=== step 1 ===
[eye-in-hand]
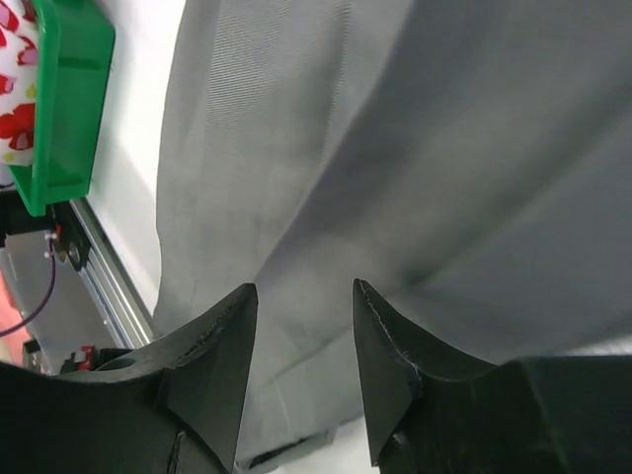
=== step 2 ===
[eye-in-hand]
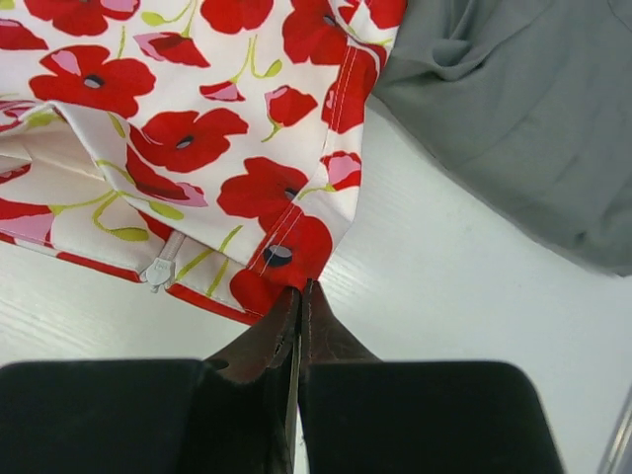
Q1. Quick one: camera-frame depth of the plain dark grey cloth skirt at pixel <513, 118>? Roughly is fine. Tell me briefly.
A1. 0.26 metres, roughly.

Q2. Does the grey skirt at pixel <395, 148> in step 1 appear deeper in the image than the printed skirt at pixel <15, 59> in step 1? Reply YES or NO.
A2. NO

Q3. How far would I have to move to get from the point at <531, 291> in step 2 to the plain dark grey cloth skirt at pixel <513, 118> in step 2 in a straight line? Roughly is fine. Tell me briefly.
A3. approx 0.14 metres

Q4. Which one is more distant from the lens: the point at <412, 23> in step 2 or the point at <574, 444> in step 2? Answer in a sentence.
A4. It's the point at <574, 444> in step 2.

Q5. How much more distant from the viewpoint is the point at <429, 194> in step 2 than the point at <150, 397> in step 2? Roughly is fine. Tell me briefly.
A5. Something like 0.26 metres.

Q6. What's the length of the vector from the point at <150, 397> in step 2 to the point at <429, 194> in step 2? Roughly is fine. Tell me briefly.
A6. Looks like 0.28 metres.

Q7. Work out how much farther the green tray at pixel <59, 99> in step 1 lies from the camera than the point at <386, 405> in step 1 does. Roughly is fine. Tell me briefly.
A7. 0.29 metres behind.

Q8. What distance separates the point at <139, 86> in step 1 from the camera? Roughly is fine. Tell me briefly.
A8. Roughly 0.34 metres from the viewpoint.

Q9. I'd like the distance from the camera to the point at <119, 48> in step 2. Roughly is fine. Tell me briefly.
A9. Approximately 0.21 metres.

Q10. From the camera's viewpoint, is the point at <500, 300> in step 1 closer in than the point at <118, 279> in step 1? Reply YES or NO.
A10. YES

